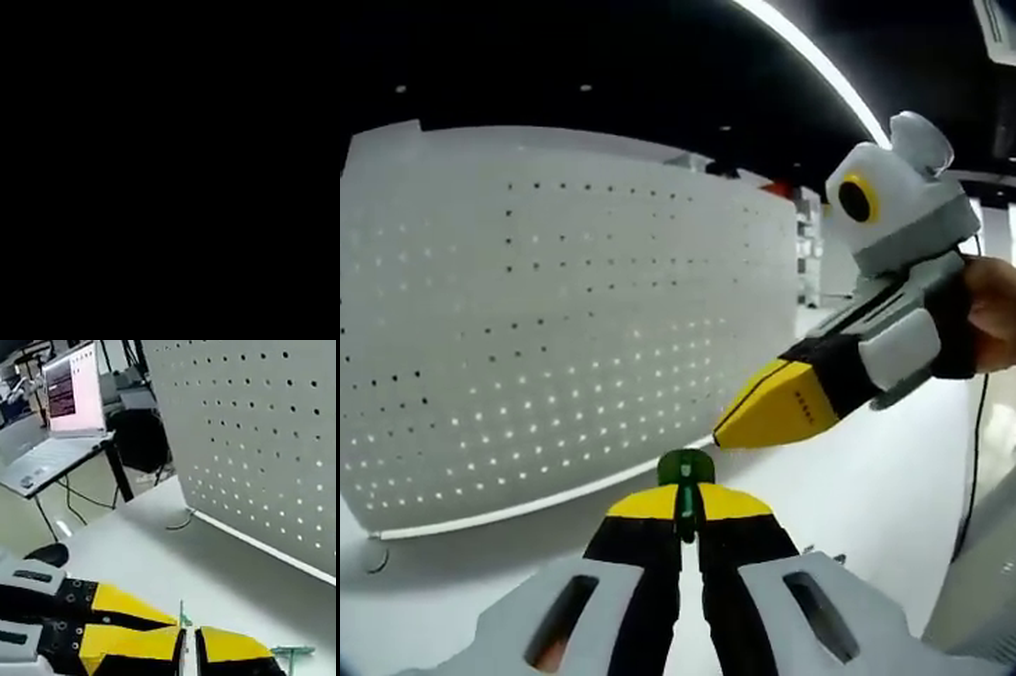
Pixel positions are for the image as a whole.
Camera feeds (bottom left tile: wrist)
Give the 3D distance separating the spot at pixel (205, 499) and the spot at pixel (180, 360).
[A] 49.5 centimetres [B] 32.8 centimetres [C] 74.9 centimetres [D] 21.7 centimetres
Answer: [D]
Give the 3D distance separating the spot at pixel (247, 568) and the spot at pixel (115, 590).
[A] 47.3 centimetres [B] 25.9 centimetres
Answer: [B]
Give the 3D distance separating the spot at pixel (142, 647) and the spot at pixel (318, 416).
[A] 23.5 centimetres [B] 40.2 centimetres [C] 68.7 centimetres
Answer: [A]
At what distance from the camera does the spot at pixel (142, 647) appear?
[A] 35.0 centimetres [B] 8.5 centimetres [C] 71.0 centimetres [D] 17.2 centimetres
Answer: [B]
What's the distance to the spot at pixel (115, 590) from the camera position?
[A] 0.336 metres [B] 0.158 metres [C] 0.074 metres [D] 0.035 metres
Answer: [B]
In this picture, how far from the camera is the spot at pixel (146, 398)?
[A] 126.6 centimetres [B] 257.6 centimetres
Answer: [B]
